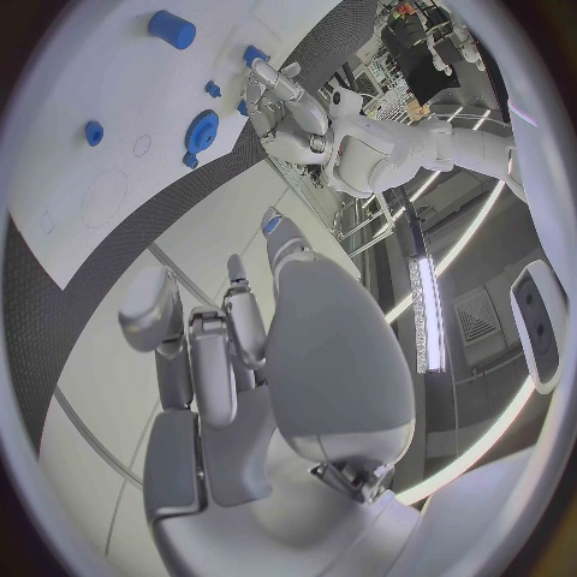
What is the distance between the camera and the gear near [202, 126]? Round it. 0.2 metres
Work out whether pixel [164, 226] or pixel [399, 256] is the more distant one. pixel [399, 256]
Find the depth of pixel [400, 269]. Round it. 2.4 metres
